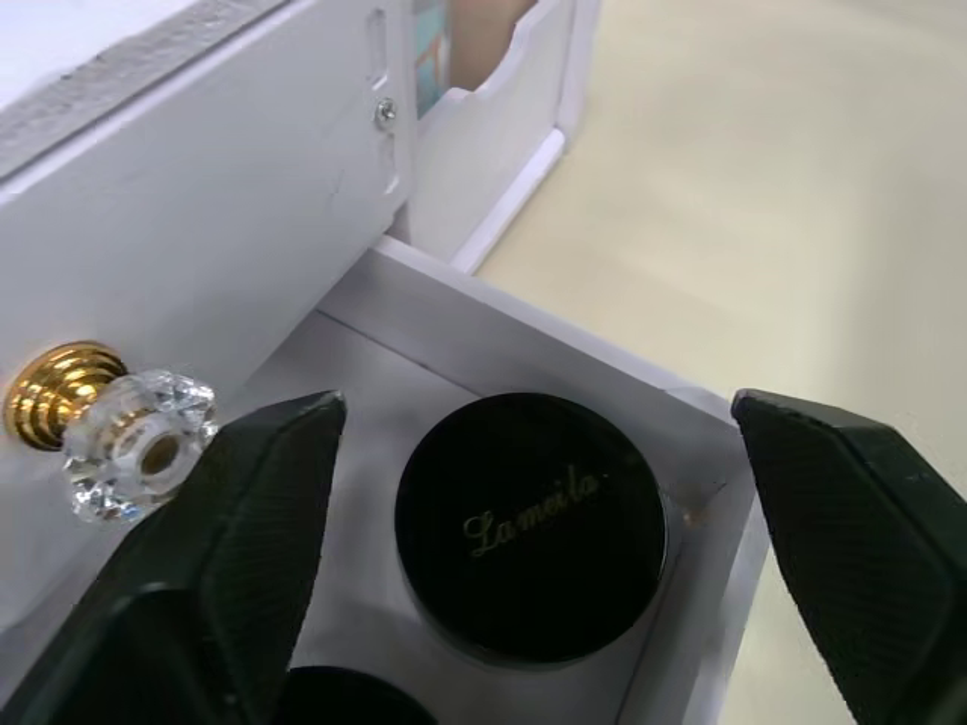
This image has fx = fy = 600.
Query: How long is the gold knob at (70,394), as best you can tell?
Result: My estimate is 1.3 centimetres.
